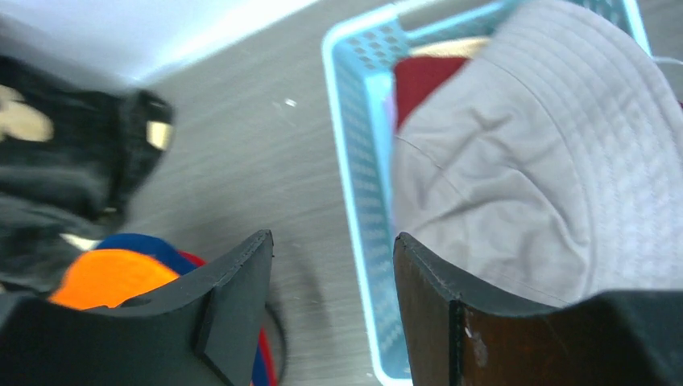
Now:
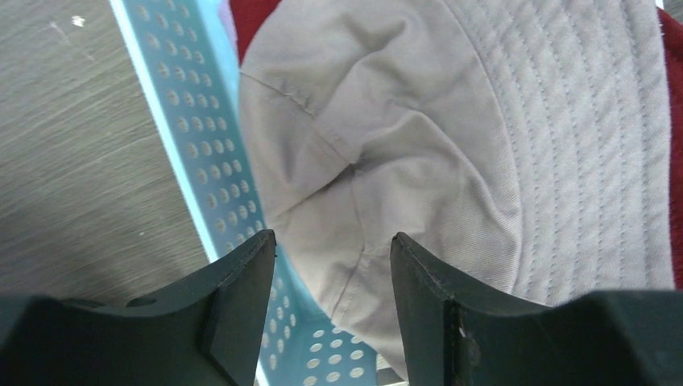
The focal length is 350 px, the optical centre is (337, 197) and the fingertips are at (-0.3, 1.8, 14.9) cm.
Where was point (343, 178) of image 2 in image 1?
[458, 210]
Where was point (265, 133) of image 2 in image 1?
[408, 177]
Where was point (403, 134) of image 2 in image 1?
[505, 184]
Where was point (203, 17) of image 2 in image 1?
[369, 106]
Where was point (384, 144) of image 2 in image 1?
[490, 189]
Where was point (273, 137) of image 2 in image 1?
[413, 180]
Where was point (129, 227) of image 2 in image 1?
[289, 238]
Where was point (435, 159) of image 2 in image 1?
[527, 203]
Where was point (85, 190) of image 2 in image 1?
[267, 208]
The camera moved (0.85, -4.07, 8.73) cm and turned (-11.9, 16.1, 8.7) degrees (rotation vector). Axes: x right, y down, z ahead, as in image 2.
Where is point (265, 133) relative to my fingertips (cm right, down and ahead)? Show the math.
Same point in image 1: (408, 177)
Lens distortion: small
Corrected for the turn = (408, 177) rotated by (11.9, -16.1, -8.7) degrees = (300, 100)
Shift in x = 300 - 265 = 35 px
Pixels from centre = 300 - 337 = -37 px
Depth = (focal length × move right - pixels from centre × move ahead) / shift = (350 × 0.85 - (-37) × 8.73) / 35 = (297.5 - (-323.01)) / 35 = 620.51 / 35 = 17.7 cm
Right of the camera = (x - centre x) × depth / focal length = (265 - 337) × 17.7 / 350 = -3.6 cm
Down from the camera = (y - centre y) × depth / focal length = (133 - 197) × 17.7 / 350 = -3.2 cm
Offset = (right, down, depth) - fingertips = (-3.6, -3.2, 17.7) - (-0.3, 1.8, 14.9) = (-3.3, -5.0, 2.8) cm
Between the fingers? no
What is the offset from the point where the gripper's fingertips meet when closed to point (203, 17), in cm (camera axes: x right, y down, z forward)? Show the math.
Same point in image 1: (369, 106)
Lens distortion: small
Corrected for the turn = (369, 106) rotated by (11.9, -16.1, -8.7) degrees = (247, 23)
Shift in x = 247 - 203 = 44 px
Pixels from centre = 247 - 337 = -90 px
Depth = (focal length × move right - pixels from centre × move ahead) / shift = (350 × 0.85 - (-90) × 8.73) / 44 = (297.5 - (-785.7)) / 44 = 1083.2 / 44 = 24.6 cm
Right of the camera ≈ -9.5 cm
Down from the camera ≈ -12.9 cm
Offset = (right, down, depth) - fingertips = (-9.5, -12.9, 24.6) - (-0.3, 1.8, 14.9) = (-9.2, -14.7, 9.7) cm
Between the fingers? no
